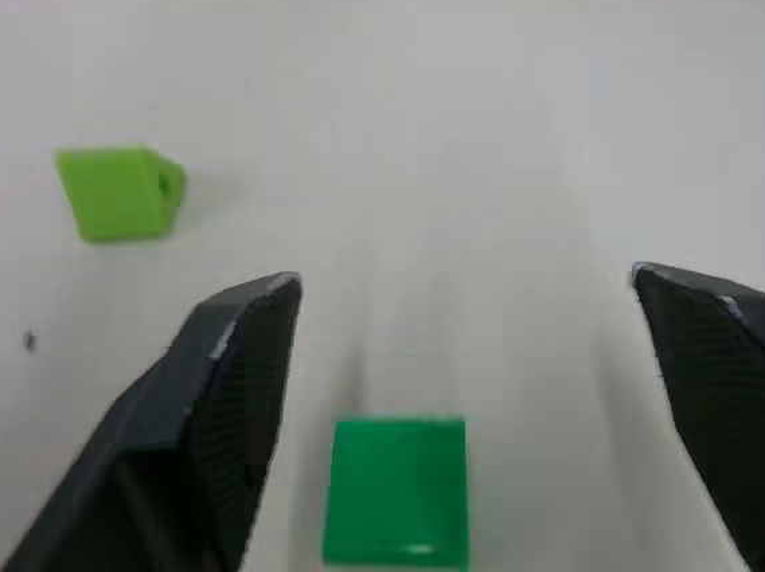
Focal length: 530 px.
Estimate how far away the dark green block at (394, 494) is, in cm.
11.0
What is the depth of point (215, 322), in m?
0.070
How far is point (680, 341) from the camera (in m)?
0.085
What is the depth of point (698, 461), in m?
0.081
